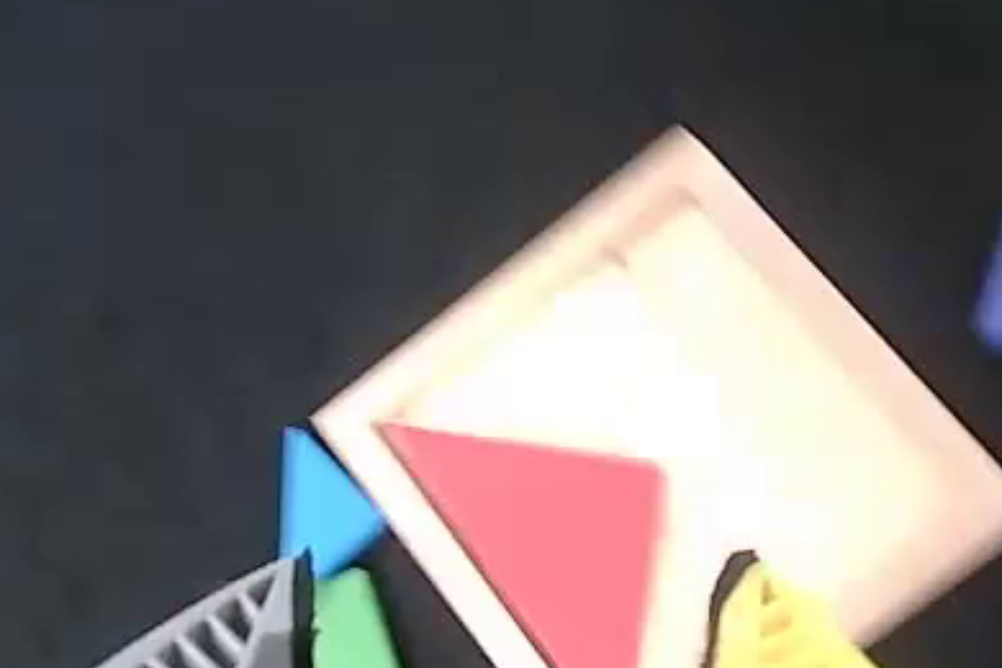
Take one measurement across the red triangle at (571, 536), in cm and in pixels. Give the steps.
Real size: about 5.1 cm
Endpoints: (494, 593), (661, 472)
Size in the image = sqrt((661 - 494)^2 + (593 - 472)^2) = 206 px
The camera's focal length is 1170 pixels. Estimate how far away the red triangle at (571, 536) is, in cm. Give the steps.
Distance = focal length * real size / size in the image = 1170 * 5.1 / 206 = 29.0 cm
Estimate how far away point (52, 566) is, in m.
0.324
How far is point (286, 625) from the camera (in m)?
0.116
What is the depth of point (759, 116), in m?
0.306
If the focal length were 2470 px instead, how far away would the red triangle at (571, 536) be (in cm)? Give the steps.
Distance = focal length * real size / size in the image = 2470 * 5.1 / 206 = 61.2 cm
